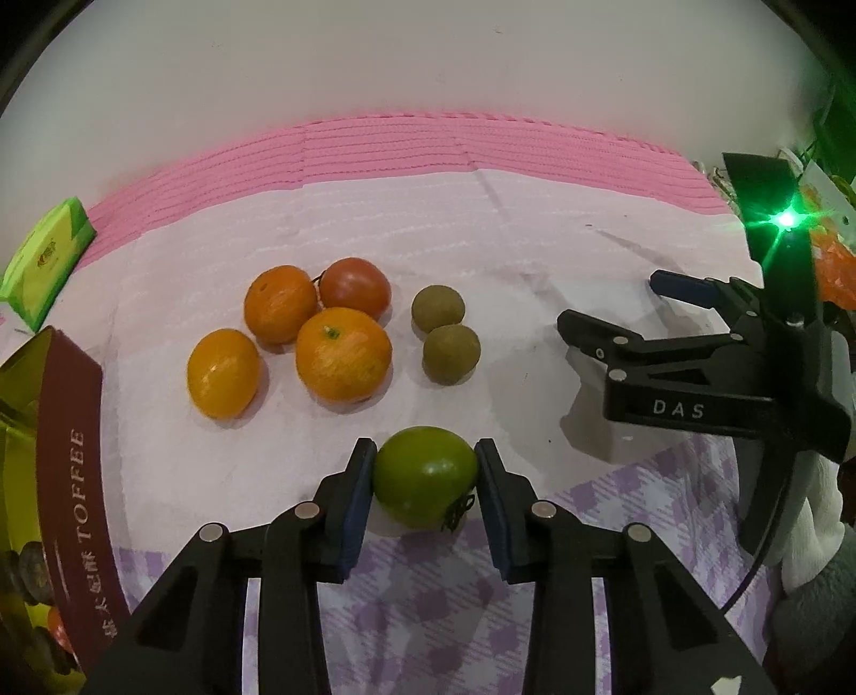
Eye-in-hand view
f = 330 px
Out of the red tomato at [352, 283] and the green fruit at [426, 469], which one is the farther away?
The red tomato
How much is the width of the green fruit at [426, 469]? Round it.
3 cm
